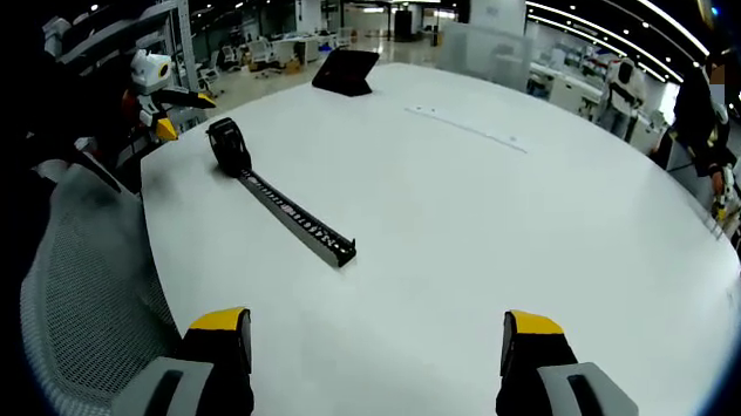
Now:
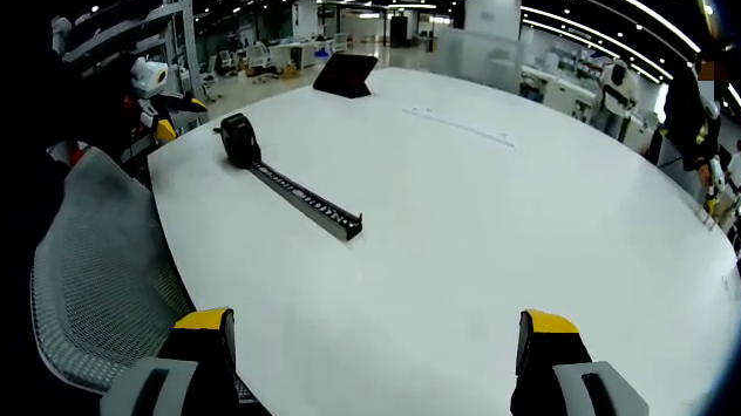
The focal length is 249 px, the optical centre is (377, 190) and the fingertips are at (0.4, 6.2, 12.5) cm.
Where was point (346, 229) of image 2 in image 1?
[337, 255]
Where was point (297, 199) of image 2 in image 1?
[286, 216]
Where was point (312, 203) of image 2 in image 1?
[301, 222]
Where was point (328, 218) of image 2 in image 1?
[319, 241]
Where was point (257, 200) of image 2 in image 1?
[246, 215]
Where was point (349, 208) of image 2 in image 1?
[343, 227]
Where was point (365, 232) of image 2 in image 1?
[358, 257]
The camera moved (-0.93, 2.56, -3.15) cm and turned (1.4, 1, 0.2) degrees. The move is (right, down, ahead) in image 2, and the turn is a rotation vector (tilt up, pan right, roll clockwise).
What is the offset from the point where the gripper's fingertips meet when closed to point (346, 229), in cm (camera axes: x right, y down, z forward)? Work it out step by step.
Match in image 1: (337, 255)
Lens distortion: small
With the camera's turn undone = (337, 255) rotated by (-1.4, -1, -0.2) degrees = (332, 262)
Disparity in y = 262 - 229 = 33 px
Pixels from centre = 262 - 190 = 72 px
Depth = (focal length * move down - pixels from centre * move ahead) / disparity = (249 * 2.56 - 72 * (-3.15)) / 33 = (637.44 - (-226.8)) / 33 = 864.24 / 33 = 26.2 cm
Right of the camera = (x - centre x) * depth / focal length = (346 - 377) * 26.2 / 249 = -3.3 cm
Down from the camera = (y - centre y) * depth / focal length = (229 - 190) * 26.2 / 249 = 4.1 cm
From the fingertips = (right, down, depth) - fingertips = (-3.3, 4.1, 26.2) - (0.4, 6.2, 12.5) = (-3.7, -2.1, 13.7) cm
Would the fingertips close on that exact spot? no
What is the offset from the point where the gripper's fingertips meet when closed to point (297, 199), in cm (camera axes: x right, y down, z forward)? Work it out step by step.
Match in image 1: (286, 216)
Lens distortion: small
With the camera's turn undone = (286, 216) rotated by (-1.4, -1, -0.2) degrees = (281, 223)
Disparity in y = 223 - 199 = 24 px
Pixels from centre = 223 - 190 = 33 px
Depth = (focal length * move down - pixels from centre * move ahead) / disparity = (249 * 2.56 - 33 * (-3.15)) / 24 = (637.44 - (-103.95)) / 24 = 741.39 / 24 = 30.9 cm
Right of the camera ~ -10.3 cm
Down from the camera ~ 1.2 cm
From the fingertips = (right, down, depth) - fingertips = (-10.3, 1.2, 30.9) - (0.4, 6.2, 12.5) = (-10.7, -5.0, 18.4) cm
Would the fingertips close on that exact spot? no
